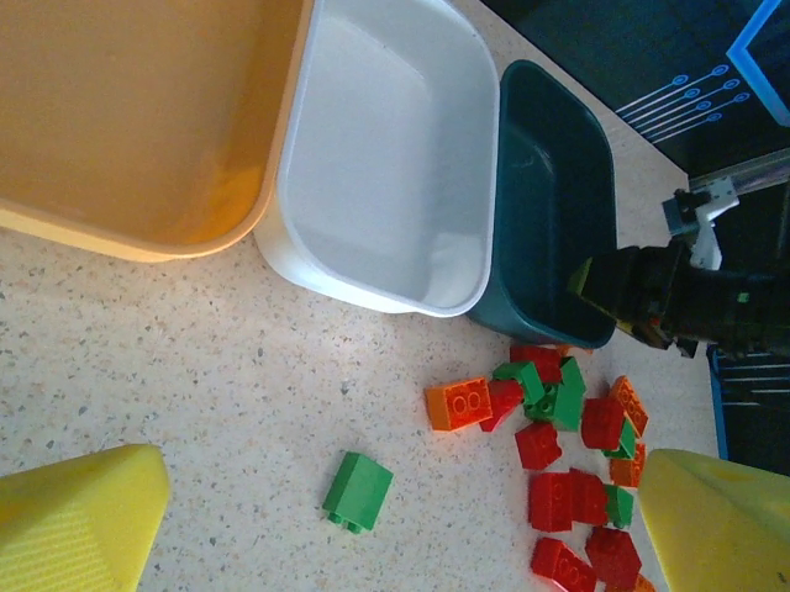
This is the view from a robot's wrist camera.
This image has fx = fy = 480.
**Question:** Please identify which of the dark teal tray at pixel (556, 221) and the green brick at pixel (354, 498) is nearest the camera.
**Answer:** the green brick

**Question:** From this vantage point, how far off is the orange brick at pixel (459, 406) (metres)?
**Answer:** 0.361 m

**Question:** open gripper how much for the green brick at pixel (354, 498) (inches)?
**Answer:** 1.4 in

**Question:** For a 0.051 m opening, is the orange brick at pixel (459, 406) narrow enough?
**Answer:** yep

